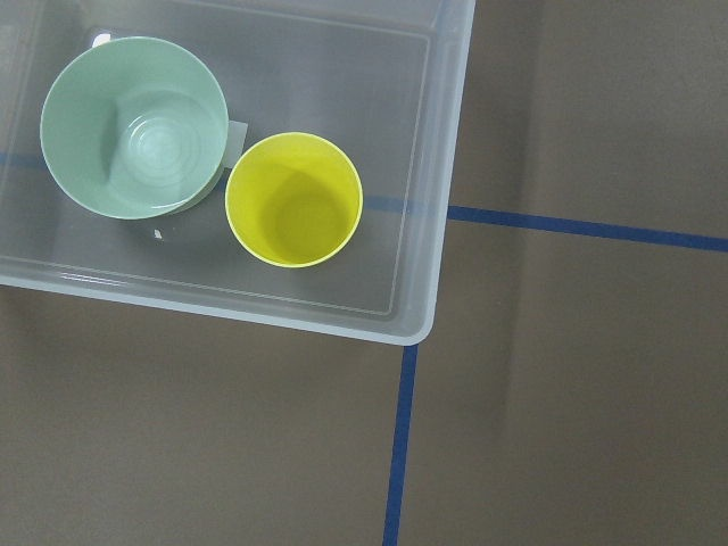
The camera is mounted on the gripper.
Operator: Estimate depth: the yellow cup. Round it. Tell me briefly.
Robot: Looks like 37cm.
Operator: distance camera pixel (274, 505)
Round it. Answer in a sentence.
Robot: It's roughly 36cm from the lens.
